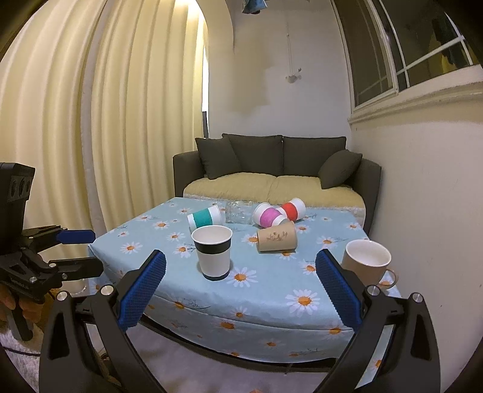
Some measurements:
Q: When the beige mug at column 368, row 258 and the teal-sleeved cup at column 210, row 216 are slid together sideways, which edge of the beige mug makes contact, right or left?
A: left
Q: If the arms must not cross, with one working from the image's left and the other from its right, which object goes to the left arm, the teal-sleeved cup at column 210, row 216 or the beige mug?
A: the teal-sleeved cup
